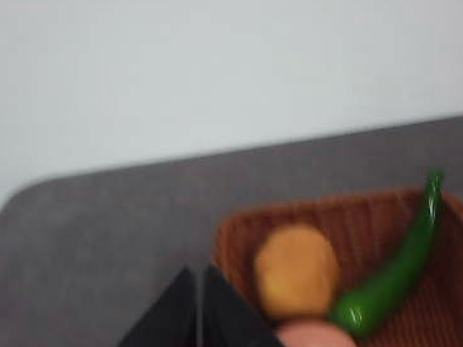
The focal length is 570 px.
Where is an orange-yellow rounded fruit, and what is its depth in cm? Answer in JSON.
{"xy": [296, 260], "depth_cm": 40.8}
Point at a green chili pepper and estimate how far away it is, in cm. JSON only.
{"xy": [365, 304], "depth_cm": 39.3}
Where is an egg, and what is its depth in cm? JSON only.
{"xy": [321, 345], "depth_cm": 35.1}
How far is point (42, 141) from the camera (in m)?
0.76
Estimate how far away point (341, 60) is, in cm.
73.2
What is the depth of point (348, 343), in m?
0.35
